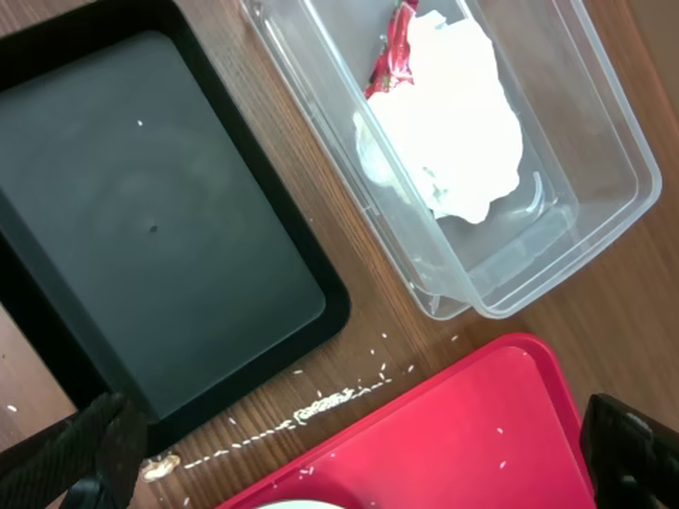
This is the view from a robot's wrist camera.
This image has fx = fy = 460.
Question: Does the left half of the photo contain less or more of the black tray at pixel <99, 184> than the right half?
A) less
B) more
Answer: B)

Question: To find the black tray at pixel <99, 184> in a copy of this photo rotated 180 degrees, should you look on the right or left?
A) left
B) right
Answer: B)

